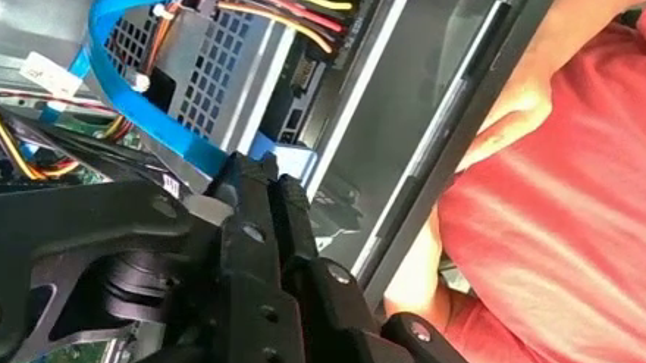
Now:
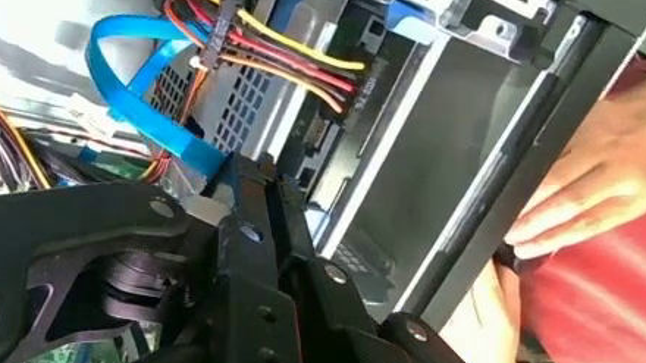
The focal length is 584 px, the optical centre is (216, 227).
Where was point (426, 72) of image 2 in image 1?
[399, 8]
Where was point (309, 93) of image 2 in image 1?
[297, 35]
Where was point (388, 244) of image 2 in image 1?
[350, 174]
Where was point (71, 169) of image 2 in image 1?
[37, 132]
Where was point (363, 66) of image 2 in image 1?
[351, 6]
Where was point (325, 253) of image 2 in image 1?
[310, 189]
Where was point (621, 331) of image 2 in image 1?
[520, 232]
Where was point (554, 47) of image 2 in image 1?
out of view
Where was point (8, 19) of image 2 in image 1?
out of view
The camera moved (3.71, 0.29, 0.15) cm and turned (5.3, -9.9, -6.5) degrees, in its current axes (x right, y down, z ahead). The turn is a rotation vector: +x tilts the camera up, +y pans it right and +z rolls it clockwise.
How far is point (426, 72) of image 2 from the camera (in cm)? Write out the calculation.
Match in image 1: (399, 8)
Lens distortion: small
Without the rotation = (399, 8) rotated by (-5.3, 9.9, 6.5) degrees = (532, 82)
Parallax in x = 532 - 426 = 106 px
Pixels from centre = 532 - 216 = 316 px
Depth = (focal length × move right - pixels from centre × move ahead) / parallax = (584 × 3.71 - 316 × 0.15) / 106 = (2166.64 - 47.4) / 106 = 2119.24 / 106 = 20.0 cm
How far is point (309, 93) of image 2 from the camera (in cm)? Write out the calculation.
Match in image 1: (297, 35)
Lens distortion: small
Without the rotation = (297, 35) rotated by (-5.3, 9.9, 6.5) degrees = (419, 103)
Parallax in x = 419 - 309 = 110 px
Pixels from centre = 419 - 216 = 203 px
Depth = (focal length × move right - pixels from centre × move ahead) / parallax = (584 × 3.71 - 203 × 0.15) / 110 = (2166.64 - 30.45) / 110 = 2136.19 / 110 = 19.4 cm
